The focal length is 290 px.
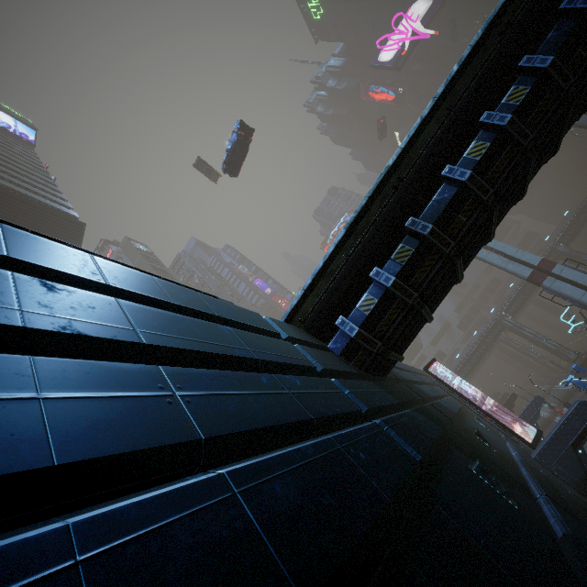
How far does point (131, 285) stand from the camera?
124 inches

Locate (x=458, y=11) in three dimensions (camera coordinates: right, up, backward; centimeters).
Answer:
(2919, 5000, -5203)

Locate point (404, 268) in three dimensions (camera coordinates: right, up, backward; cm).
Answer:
(249, 56, -655)

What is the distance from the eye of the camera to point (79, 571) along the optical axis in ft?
3.02

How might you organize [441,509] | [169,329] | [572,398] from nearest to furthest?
[169,329] → [441,509] → [572,398]

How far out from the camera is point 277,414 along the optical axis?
2598 millimetres

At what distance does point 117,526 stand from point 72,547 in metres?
0.15

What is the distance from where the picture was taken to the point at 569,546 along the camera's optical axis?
506 centimetres

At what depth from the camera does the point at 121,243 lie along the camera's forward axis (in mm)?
72688

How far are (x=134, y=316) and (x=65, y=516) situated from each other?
1.72 metres

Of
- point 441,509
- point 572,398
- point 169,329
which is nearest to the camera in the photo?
point 169,329

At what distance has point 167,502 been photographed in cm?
129

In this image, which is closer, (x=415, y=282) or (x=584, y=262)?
(x=415, y=282)

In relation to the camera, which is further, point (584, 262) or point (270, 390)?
point (584, 262)

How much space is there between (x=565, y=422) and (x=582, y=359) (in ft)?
99.4

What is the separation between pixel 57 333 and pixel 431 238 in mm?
6371

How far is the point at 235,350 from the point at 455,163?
6.62 m

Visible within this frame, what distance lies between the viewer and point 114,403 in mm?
1595

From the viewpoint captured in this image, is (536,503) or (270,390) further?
(536,503)

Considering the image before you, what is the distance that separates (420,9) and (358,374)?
242 ft

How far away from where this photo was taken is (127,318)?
2484 mm

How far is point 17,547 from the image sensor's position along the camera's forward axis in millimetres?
885

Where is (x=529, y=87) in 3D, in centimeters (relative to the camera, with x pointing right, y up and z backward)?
(486, 424, -604)
